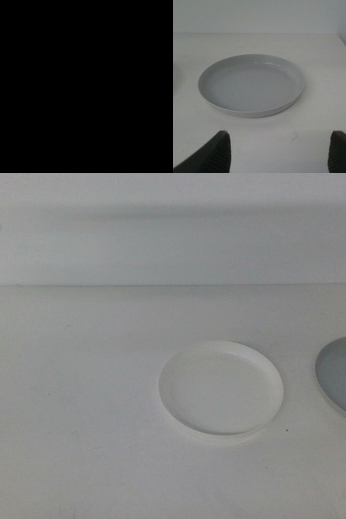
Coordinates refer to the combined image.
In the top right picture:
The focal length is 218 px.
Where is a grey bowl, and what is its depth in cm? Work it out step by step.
Pixel: (251, 84)
Edge pixels: (198, 86), (304, 86)
Size in pixels = 304 − 198 = 106 px
Physical size ≈ 18.4 cm
Distance from the camera = focal length × physical size ÷ size in pixels = 218 × 18.4 ÷ 106 = 37.8 cm
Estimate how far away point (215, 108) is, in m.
0.338
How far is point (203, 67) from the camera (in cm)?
46.3
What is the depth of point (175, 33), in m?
0.614
